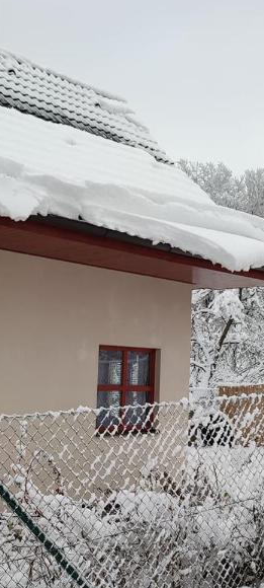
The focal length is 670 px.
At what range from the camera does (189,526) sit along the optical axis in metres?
4.02

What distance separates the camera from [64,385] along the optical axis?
706 cm

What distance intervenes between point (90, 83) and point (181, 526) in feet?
29.4

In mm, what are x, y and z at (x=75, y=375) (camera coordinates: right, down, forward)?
(-605, 871, 7169)

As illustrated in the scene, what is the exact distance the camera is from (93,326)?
7371 mm

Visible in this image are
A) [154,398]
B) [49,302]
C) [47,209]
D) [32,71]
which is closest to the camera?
[47,209]

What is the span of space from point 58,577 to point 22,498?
0.48 meters

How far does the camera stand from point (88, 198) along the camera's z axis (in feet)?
19.9

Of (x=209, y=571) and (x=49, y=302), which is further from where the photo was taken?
(x=49, y=302)

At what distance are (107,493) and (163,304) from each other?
4408mm

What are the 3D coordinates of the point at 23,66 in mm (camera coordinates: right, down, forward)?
(-1623, -3407, 10289)

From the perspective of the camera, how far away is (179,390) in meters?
8.37

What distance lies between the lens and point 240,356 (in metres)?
21.2

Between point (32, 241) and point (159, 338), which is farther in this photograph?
point (159, 338)

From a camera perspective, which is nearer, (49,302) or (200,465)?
(200,465)

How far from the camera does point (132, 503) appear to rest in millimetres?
3832

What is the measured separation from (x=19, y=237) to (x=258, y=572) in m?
3.45

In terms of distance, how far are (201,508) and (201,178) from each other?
90.3ft

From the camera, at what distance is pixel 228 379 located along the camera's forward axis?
65.6 feet

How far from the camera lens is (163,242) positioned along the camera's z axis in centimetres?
643

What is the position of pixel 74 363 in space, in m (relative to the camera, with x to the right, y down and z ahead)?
(-0.62, 0.74, 7.17)

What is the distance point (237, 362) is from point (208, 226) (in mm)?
13909

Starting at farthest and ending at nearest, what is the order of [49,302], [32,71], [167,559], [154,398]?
[32,71] → [154,398] → [49,302] → [167,559]
